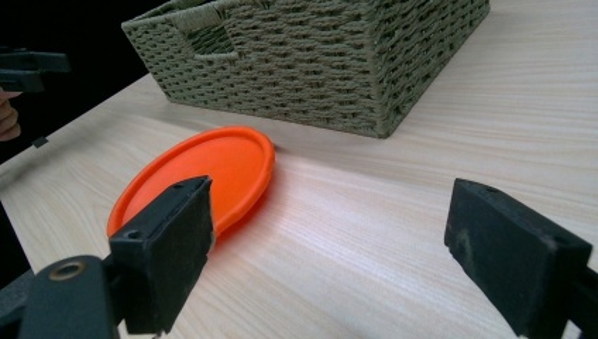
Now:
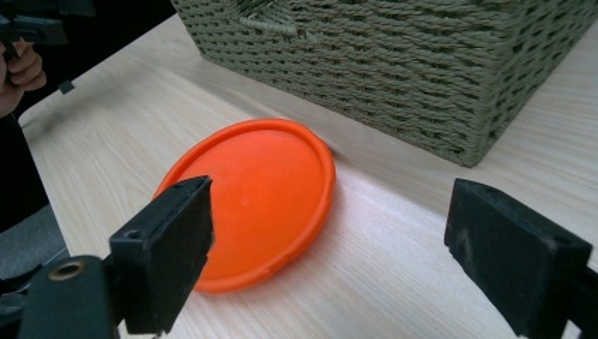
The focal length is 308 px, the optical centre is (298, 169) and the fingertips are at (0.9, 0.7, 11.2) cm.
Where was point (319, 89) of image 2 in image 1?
[263, 101]
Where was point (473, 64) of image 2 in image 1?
[358, 46]
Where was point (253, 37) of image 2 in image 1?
[206, 69]
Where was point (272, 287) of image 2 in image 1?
[223, 253]
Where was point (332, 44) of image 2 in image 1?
[264, 58]
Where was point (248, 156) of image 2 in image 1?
[204, 160]
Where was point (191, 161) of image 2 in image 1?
[151, 173]
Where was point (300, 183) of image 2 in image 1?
[247, 170]
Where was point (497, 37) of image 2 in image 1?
[364, 20]
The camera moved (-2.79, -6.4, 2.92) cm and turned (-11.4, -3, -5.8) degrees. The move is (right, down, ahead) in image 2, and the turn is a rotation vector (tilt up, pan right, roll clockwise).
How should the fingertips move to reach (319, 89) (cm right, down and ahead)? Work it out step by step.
Same point in image 1: (263, 101)
Lens distortion: small
With the camera's turn undone = (263, 101) rotated by (11.4, 3, 5.8) degrees = (288, 31)
Parallax in y = 31 − 89 = -58 px
Pixels from centre = 31 − 169 = -138 px
Depth = (focal length × move down − pixels from centre × move ahead) ÷ parallax = (308 × (-6.4) − (-138) × 2.92) ÷ (-58) = (-1971.2 − (-402.96)) ÷ (-58) = -1568.24 ÷ (-58) = 27.0 cm
Right of the camera = (x − centre x) × depth ÷ focal length = (319 − 298) × 27.0 ÷ 308 = 1.8 cm
Down from the camera = (y − centre y) × depth ÷ focal length = (89 − 169) × 27.0 ÷ 308 = -7.0 cm
Offset = (right, down, depth) − fingertips = (1.8, -7.0, 27.0) − (0.9, 0.7, 11.2) = (0.9, -7.7, 15.8) cm
Between the fingers? no
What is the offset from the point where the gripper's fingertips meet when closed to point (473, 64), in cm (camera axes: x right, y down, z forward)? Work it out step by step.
Same point in image 1: (358, 46)
Lens distortion: small
With the camera's turn undone = (358, 46) rotated by (11.4, 3, 5.8) degrees = (399, -26)
Parallax in y = -26 − 64 = -90 px
Pixels from centre = -26 − 169 = -195 px
Depth = (focal length × move down − pixels from centre × move ahead) ÷ parallax = (308 × (-6.4) − (-195) × 2.92) ÷ (-90) = (-1971.2 − (-569.4)) ÷ (-90) = -1401.8 ÷ (-90) = 15.6 cm
Right of the camera = (x − centre x) × depth ÷ focal length = (473 − 298) × 15.6 ÷ 308 = 8.9 cm
Down from the camera = (y − centre y) × depth ÷ focal length = (64 − 169) × 15.6 ÷ 308 = -5.3 cm
Offset = (right, down, depth) − fingertips = (8.9, -5.3, 15.6) − (0.9, 0.7, 11.2) = (8.0, -6.0, 4.4) cm
Between the fingers? no
